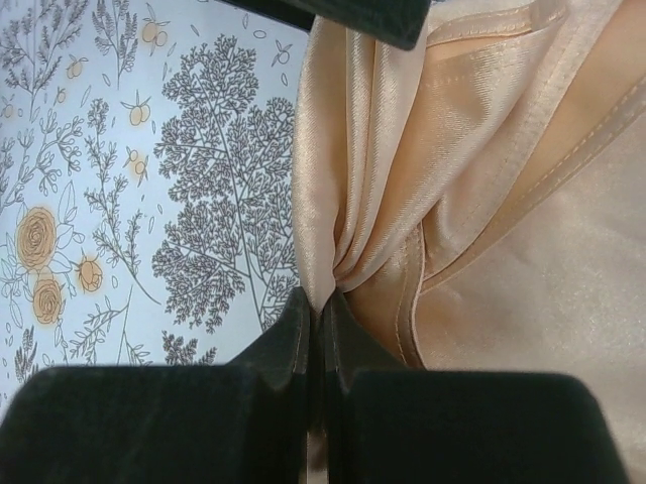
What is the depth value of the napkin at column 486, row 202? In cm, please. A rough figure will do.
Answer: 13 cm
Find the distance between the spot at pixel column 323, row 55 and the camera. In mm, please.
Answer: 124 mm
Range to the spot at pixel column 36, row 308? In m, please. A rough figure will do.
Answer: 0.24 m
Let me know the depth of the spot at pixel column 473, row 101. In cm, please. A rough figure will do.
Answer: 12 cm
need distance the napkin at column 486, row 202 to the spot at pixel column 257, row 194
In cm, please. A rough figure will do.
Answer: 10 cm
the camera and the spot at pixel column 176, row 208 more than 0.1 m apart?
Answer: yes
